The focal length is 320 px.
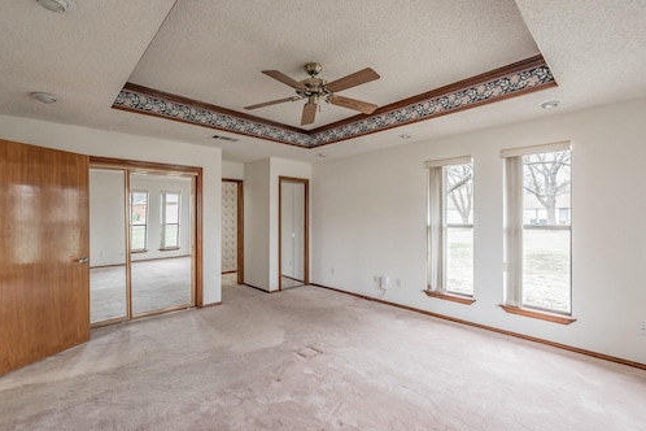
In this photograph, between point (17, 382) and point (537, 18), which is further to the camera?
point (17, 382)

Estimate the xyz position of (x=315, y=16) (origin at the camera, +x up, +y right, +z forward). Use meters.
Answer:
(1.26, -0.05, 2.10)

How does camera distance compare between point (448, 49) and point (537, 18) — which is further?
point (448, 49)

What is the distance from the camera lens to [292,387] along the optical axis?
8.27 ft

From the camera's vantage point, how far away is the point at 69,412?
6.90 feet

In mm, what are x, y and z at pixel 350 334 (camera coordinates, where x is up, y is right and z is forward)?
(-1378, 308, 3714)

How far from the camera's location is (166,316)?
13.8 feet

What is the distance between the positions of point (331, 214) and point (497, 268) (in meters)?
2.85

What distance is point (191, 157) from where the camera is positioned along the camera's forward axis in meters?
4.53

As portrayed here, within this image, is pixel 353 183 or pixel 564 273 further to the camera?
pixel 353 183

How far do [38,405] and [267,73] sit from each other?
287cm

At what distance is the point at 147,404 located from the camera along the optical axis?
7.34 feet

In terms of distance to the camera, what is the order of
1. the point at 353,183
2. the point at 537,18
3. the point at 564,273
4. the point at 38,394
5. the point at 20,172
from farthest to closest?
the point at 353,183 → the point at 564,273 → the point at 20,172 → the point at 38,394 → the point at 537,18

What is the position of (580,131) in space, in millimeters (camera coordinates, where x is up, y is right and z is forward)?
(827, 2556, 3413)

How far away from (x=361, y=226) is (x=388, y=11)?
12.0ft

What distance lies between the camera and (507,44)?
2.56 metres

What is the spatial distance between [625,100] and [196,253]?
5.09m

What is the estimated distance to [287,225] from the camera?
22.2ft

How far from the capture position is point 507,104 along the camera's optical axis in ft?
10.6

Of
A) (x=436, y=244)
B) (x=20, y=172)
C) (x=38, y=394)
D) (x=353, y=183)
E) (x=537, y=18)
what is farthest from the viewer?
(x=353, y=183)

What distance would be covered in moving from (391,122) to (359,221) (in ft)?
6.30

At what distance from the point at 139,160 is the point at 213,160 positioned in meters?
1.03

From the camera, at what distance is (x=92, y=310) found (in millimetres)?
4004
